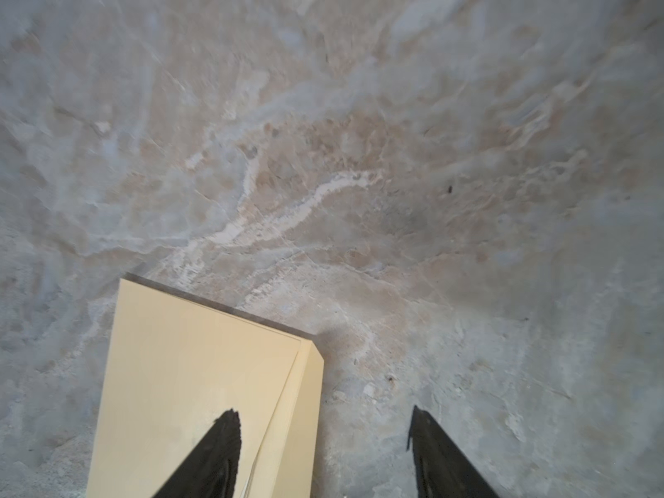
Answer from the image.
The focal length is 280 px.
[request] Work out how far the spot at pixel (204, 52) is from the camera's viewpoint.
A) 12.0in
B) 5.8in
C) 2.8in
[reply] B)
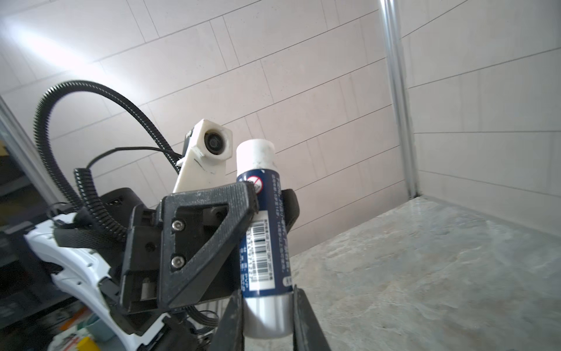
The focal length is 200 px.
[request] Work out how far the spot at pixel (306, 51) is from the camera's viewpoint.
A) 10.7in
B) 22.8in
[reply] B)
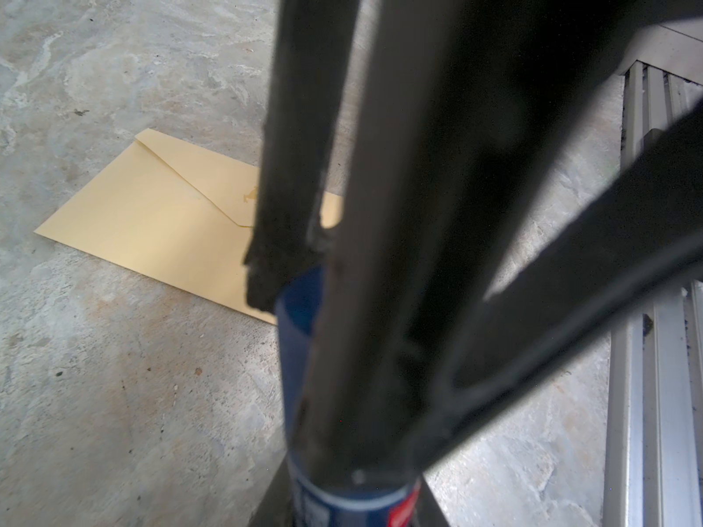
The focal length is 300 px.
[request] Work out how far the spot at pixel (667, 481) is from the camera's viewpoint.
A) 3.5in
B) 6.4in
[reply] B)
